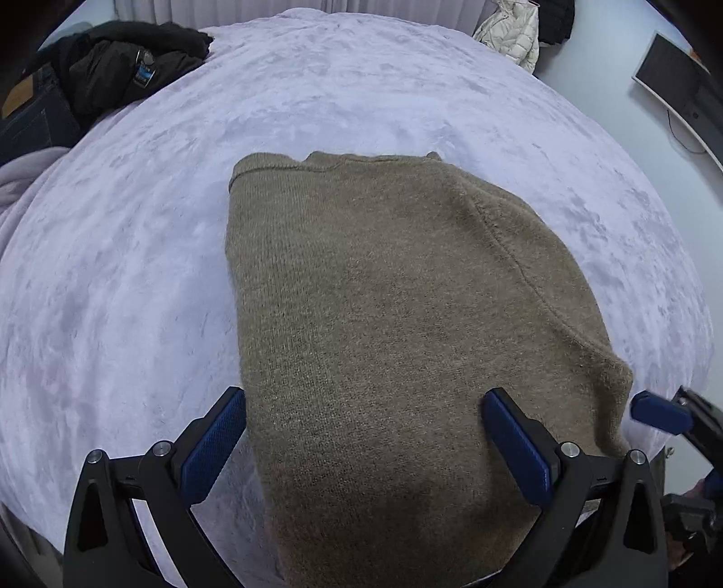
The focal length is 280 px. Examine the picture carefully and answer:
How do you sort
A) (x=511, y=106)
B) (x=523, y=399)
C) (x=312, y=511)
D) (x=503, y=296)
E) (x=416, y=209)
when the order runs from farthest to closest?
(x=511, y=106) → (x=416, y=209) → (x=503, y=296) → (x=523, y=399) → (x=312, y=511)

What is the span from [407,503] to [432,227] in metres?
0.146

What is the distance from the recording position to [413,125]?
27.5 centimetres

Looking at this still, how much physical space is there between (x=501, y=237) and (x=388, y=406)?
119 millimetres

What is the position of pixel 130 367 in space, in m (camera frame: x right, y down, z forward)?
(-0.145, 0.036, 0.126)

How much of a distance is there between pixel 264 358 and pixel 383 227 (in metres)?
0.098

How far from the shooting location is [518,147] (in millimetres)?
287

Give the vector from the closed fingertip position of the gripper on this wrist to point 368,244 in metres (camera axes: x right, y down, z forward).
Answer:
(0.003, -0.069, 0.013)

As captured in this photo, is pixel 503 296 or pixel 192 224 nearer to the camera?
pixel 503 296

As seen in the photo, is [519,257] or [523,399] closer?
[523,399]

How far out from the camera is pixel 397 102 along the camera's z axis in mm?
298

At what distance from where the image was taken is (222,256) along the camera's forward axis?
16.8 cm

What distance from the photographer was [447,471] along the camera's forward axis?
91mm

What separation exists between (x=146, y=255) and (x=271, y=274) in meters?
0.134

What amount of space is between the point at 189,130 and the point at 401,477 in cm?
39.2

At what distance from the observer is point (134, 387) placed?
0.121 meters

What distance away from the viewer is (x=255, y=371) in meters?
0.102

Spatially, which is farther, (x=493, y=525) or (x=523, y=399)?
(x=523, y=399)

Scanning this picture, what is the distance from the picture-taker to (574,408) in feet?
0.351

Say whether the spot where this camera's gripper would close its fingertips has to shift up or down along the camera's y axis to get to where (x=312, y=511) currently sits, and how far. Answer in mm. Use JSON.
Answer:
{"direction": "down", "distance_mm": 35}

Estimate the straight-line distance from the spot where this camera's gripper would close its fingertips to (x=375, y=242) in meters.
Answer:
0.072

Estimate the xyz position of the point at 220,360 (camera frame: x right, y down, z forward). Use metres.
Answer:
(-0.079, 0.028, 0.138)

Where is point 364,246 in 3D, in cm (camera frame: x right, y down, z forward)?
(0.0, -3.3, 14.2)

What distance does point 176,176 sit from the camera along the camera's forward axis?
0.205 metres

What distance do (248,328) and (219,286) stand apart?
0.067 metres

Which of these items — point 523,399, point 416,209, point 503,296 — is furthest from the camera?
point 416,209

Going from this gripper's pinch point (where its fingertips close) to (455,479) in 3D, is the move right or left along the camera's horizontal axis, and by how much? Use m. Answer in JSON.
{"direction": "right", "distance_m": 0.036}
